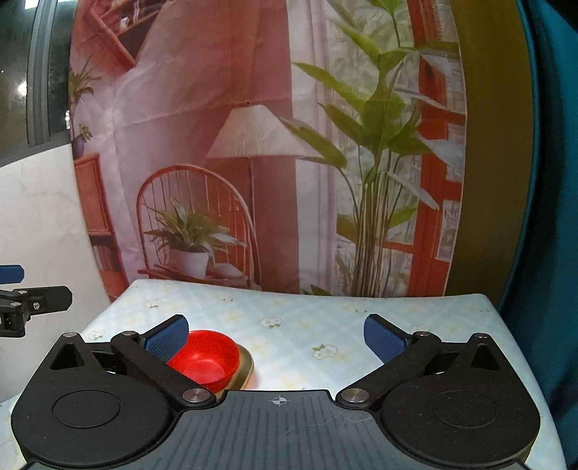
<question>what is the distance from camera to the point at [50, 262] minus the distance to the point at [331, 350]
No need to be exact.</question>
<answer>39 centimeters</answer>
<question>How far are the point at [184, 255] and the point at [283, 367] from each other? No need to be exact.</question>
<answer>49 centimeters</answer>
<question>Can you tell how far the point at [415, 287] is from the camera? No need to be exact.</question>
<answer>61 centimeters</answer>
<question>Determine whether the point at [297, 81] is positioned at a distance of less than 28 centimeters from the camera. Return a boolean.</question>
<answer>False</answer>
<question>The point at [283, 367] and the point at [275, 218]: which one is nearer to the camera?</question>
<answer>The point at [283, 367]</answer>
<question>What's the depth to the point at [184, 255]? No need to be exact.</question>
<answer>78 centimeters</answer>
